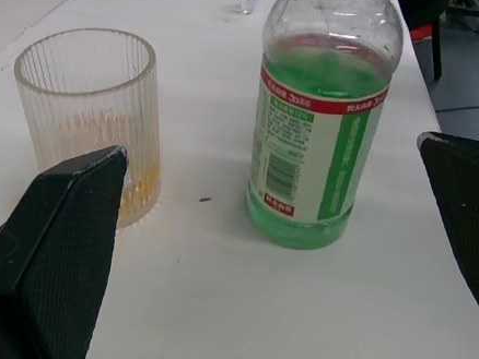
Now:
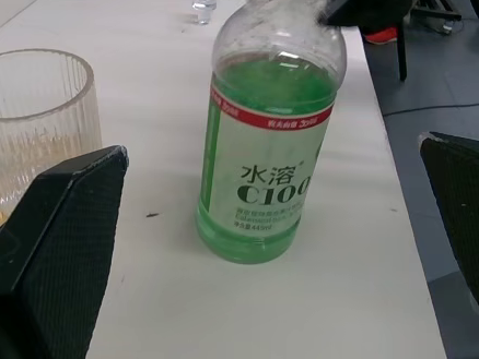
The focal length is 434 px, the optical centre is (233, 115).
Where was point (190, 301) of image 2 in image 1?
[246, 285]
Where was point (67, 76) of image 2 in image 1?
[129, 55]
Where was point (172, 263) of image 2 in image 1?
[226, 247]
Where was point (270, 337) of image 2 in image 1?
[329, 325]
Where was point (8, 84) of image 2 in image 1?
[68, 63]
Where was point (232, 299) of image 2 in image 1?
[288, 285]
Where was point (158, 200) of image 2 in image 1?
[209, 184]
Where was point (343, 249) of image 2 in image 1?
[400, 240]
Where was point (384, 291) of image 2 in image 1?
[444, 285]
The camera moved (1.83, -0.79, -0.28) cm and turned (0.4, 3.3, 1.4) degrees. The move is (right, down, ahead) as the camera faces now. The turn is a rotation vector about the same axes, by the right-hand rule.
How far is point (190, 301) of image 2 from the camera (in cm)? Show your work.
Match in image 1: (246, 285)
Lens distortion: small
Corrected for the turn = (246, 285) rotated by (-0.4, -3.3, -1.4) degrees = (225, 288)
Disparity in x = 225 − 190 = 35 px
Pixels from centre = 225 − 233 = -8 px
Depth = (focal length × move right − pixels from centre × move ahead) / disparity = (434 × 1.83 − (-8) × (-0.28)) / 35 = (794.22 − 2.24) / 35 = 791.98 / 35 = 22.6 cm
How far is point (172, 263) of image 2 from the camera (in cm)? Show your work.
Match in image 1: (226, 247)
Lens distortion: small
Corrected for the turn = (226, 247) rotated by (-0.4, -3.3, -1.4) degrees = (204, 251)
Disparity in x = 204 − 172 = 32 px
Pixels from centre = 204 − 233 = -29 px
Depth = (focal length × move right − pixels from centre × move ahead) / disparity = (434 × 1.83 − (-29) × (-0.28)) / 32 = (794.22 − 8.12) / 32 = 786.1 / 32 = 24.6 cm
